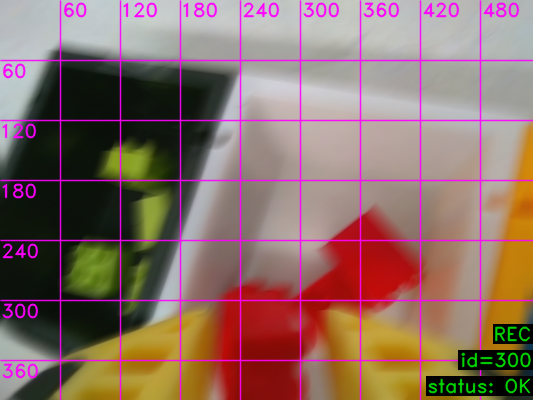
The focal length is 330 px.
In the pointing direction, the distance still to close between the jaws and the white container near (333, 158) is 4.8 inches.
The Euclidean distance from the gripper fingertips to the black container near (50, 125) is 7.1 inches.
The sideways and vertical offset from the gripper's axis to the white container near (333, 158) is 1.6 inches to the right and 0.3 inches up.
